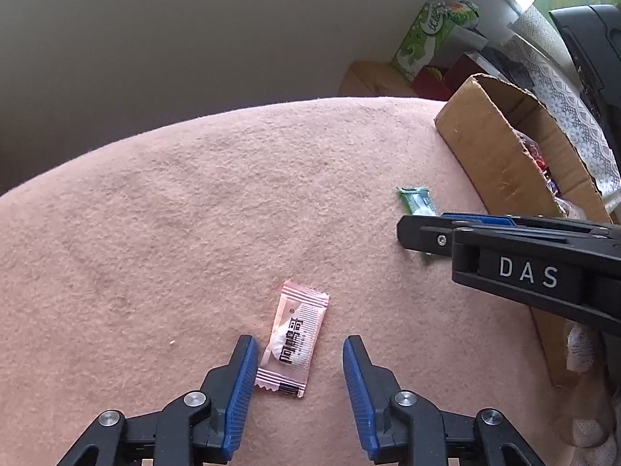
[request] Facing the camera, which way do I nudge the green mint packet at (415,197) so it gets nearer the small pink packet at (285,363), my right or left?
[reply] Right.
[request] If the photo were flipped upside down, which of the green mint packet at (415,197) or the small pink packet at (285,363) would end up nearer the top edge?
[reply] The small pink packet.
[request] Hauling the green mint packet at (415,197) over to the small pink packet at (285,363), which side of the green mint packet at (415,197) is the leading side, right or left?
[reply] Left.
